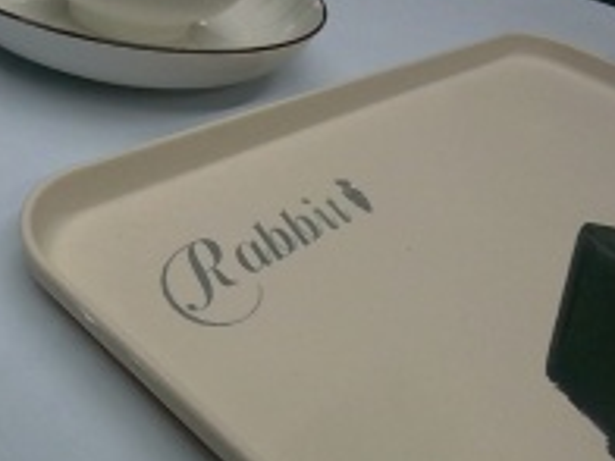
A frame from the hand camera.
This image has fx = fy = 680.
### The tray at (400, 371) and the point at (4, 98): which of them is farther from the lens?
a) the point at (4, 98)
b) the tray at (400, 371)
a) the point at (4, 98)

### The point at (39, 377) and the point at (534, 183): which of them is farther from the lens?
a) the point at (39, 377)
b) the point at (534, 183)
b) the point at (534, 183)

### The point at (42, 271) and the point at (591, 214): which of them is farther from the lens?
a) the point at (591, 214)
b) the point at (42, 271)
a) the point at (591, 214)

